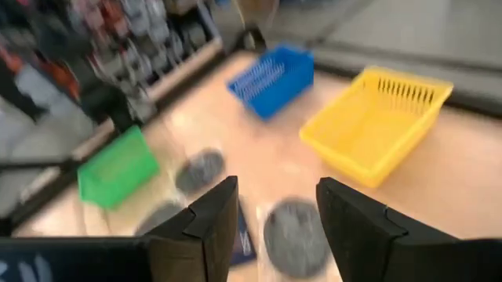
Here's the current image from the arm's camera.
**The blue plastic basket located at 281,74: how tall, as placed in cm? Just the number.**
5.9

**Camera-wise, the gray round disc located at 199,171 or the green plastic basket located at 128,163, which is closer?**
gray round disc

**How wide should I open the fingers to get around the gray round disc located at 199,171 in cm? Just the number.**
9.4

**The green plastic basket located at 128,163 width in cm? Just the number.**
15.0

